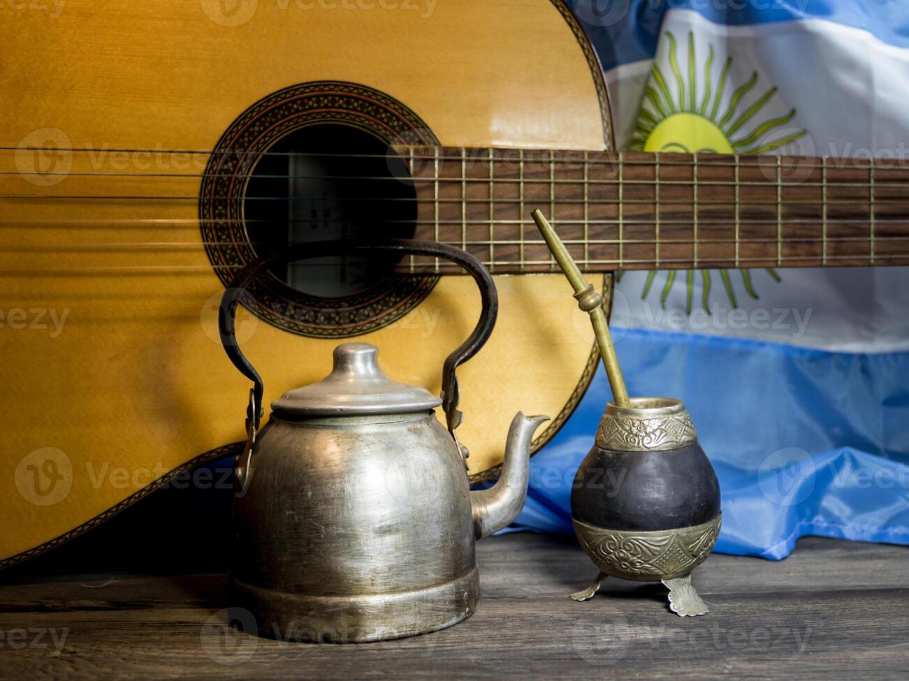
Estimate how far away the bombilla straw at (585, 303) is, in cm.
76.2
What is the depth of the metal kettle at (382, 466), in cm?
70.1
